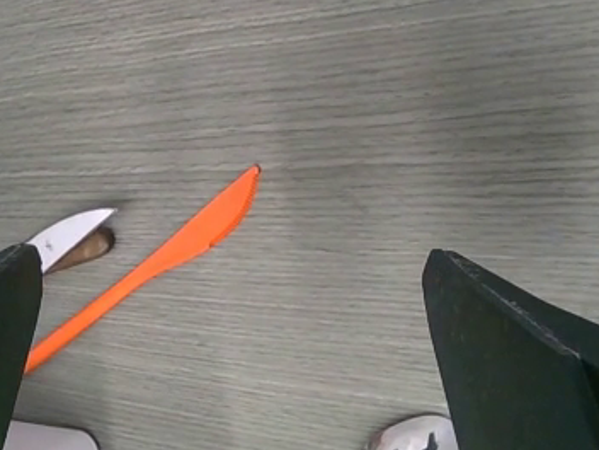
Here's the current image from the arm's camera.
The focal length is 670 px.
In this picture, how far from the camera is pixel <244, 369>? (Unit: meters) 0.268
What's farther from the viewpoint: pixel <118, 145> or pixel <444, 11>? pixel <118, 145>
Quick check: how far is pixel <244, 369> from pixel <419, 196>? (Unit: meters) 0.100
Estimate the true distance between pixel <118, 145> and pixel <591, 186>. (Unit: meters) 0.178
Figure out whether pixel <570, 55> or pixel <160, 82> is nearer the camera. pixel <570, 55>
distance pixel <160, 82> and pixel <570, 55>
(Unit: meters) 0.148
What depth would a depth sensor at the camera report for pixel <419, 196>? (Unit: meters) 0.227
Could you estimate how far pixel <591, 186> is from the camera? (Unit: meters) 0.206
